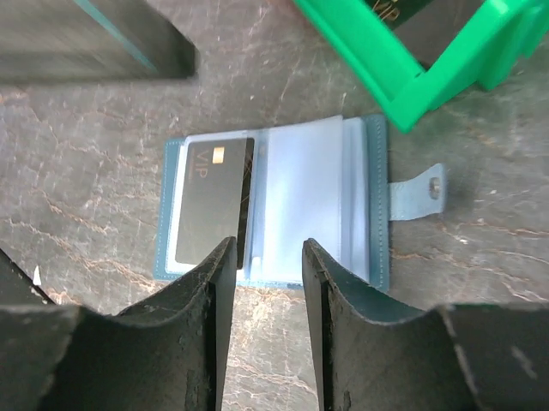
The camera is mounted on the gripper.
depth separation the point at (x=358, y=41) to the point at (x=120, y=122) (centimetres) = 10.8
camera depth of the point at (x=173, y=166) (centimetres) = 24.7
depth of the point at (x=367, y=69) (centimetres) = 17.5
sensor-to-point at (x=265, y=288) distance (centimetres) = 21.1
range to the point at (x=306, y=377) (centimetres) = 19.2
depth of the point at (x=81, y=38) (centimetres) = 7.7
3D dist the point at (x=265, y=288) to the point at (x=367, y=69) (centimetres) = 13.9
